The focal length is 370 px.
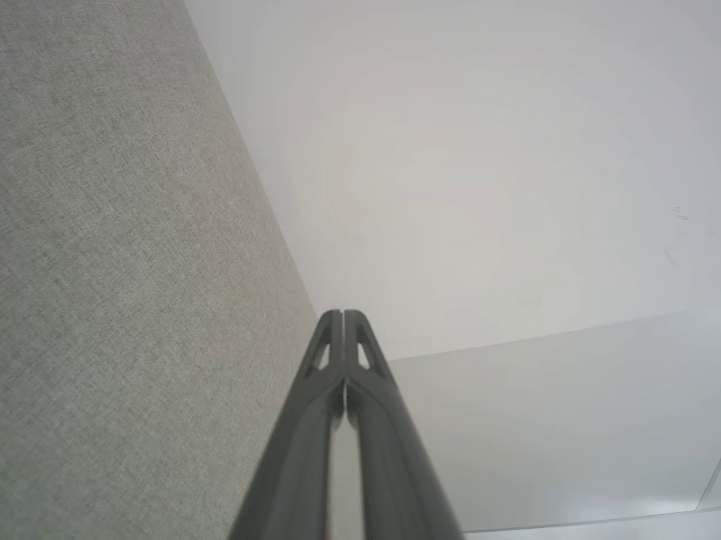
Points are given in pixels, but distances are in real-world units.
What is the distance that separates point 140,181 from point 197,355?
11.5 cm

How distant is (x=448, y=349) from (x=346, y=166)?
18.65 inches

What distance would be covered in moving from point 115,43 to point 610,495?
5.053ft

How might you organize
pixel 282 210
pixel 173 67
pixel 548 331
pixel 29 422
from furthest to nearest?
1. pixel 548 331
2. pixel 282 210
3. pixel 173 67
4. pixel 29 422

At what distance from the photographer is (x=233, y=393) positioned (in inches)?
10.45

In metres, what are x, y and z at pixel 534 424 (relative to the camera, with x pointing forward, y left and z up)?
(0.971, -0.448, -0.399)

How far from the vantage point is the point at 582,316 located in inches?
30.88

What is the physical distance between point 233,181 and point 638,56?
59.9cm

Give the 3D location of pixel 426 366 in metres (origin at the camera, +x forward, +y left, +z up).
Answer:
(0.876, -0.153, -0.226)

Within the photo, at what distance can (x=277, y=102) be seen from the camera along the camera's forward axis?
1.886 feet

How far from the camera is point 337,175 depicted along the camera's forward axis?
2.088ft

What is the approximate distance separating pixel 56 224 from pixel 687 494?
1648 mm

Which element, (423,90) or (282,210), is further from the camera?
(282,210)

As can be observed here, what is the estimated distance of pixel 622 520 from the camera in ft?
3.899

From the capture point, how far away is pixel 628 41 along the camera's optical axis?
514 millimetres

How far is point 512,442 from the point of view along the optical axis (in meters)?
1.016

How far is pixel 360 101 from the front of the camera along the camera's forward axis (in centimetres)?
57.1

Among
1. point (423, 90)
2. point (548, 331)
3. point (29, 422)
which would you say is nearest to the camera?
point (29, 422)

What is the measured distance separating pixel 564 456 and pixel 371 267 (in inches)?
31.95

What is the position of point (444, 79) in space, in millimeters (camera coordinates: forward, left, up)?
(552, -127, 289)

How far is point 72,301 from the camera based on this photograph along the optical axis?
161 mm

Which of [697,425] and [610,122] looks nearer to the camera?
[610,122]

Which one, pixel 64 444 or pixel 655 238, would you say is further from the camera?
pixel 655 238
